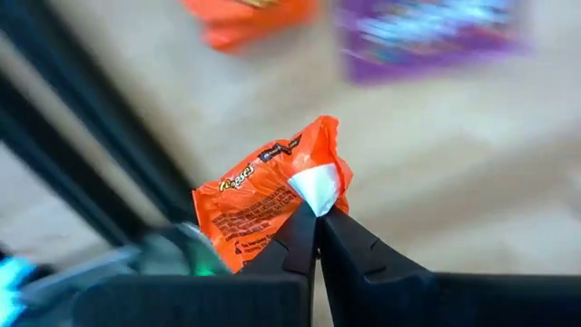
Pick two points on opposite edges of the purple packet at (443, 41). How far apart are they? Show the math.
True size: about 9.4 cm
Opposite edges: (342, 41), (523, 41)
Size in pixels = 523 - 342 = 181 px
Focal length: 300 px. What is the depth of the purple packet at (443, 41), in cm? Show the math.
Depth = focal length * true size / size in pixels = 300 * 9.4 / 181 = 15.6 cm
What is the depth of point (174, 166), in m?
0.201
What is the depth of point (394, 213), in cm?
21.1
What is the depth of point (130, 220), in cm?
21.0
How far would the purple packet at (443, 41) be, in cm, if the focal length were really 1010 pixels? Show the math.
Depth = focal length * true size / size in pixels = 1010 * 9.4 / 181 = 52.5 cm
